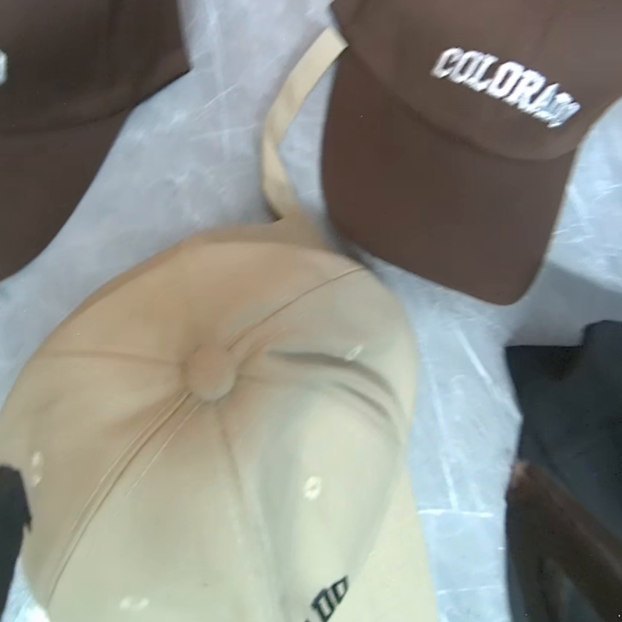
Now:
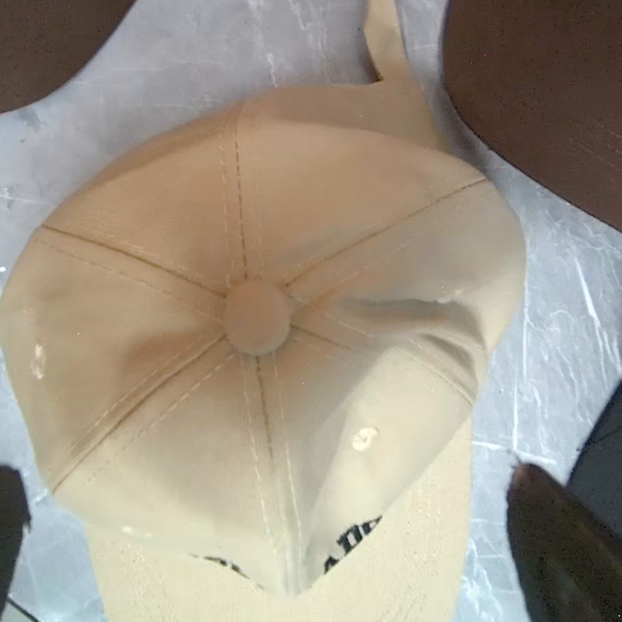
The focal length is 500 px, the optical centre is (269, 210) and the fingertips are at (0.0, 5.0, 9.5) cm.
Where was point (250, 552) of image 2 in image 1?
[234, 605]
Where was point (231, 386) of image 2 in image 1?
[199, 427]
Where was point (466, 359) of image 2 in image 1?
[381, 409]
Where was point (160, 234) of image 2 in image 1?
[132, 333]
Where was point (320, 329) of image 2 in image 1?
[258, 373]
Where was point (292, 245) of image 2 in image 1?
[229, 320]
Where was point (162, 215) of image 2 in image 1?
[132, 319]
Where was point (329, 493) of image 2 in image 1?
[293, 543]
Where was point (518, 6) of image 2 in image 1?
[366, 155]
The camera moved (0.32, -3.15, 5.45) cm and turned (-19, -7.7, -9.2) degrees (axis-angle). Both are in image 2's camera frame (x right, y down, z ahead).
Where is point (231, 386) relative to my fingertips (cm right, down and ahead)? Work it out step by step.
Match in image 1: (199, 427)
Lens distortion: small
Without the rotation = (199, 427) rotated by (19, 7.7, 9.2) degrees = (252, 241)
Parallax in y = 241 - 386 = -145 px
Pixels from centre = 241 - 210 = 31 px
Depth = (focal length · move down - pixels from centre · move ahead) / parallax = (500 · (-3.15) - 31 · 5.45) / (-145) = (-1575 - 168.95) / (-145) = -1743.95 / (-145) = 12.0 cm
Right of the camera ≈ -0.9 cm
Down from the camera ≈ 4.0 cm
Offset = (right, down, depth) - fingertips = (-0.9, 4.0, 12.0) - (0.0, 5.0, 9.5) = (-0.9, -1.0, 2.5) cm
Between the fingers? no
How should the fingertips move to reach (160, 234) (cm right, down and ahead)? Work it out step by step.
Match in image 1: (132, 333)
Lens distortion: small, but non-square pixels can throw off triangulation
Depth ≈ 12.9 cm
Right of the camera = (x - centre x) · depth / focal length = (160 - 269) · 12.9 / 500 = -2.8 cm
Down from the camera = (y - centre y) · depth / focal length = (234 - 210) · 12.9 / 500 = 0.6 cm
Offset = (right, down, depth) - fingertips = (-2.8, 0.6, 12.9) - (0.0, 5.0, 9.5) = (-2.8, -4.4, 3.4) cm
Between the fingers? no
